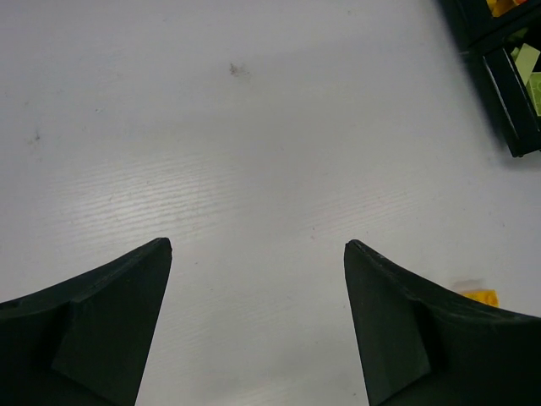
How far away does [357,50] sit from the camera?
1.122 ft

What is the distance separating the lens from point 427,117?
1.103 feet

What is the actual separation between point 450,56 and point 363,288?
0.347m

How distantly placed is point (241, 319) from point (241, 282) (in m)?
0.030

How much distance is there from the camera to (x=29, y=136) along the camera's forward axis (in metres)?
0.289

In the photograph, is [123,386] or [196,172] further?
[196,172]

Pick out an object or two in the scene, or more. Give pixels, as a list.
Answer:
- orange lego (475, 295)

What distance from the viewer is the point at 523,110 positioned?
30.2 cm

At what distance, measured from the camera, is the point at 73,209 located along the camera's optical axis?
0.927 feet

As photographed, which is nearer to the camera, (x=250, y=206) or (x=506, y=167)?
(x=250, y=206)

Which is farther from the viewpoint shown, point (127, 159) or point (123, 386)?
point (127, 159)

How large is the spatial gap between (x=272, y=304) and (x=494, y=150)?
0.905ft

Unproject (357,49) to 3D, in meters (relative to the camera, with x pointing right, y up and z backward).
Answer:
(0.094, 0.165, -0.342)

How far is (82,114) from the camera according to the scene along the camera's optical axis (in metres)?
0.298

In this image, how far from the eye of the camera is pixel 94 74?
30.6 cm

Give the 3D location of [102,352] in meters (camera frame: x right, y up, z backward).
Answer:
(-0.046, -0.040, -0.091)

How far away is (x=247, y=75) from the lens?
323 millimetres

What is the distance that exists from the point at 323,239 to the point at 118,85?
239 millimetres
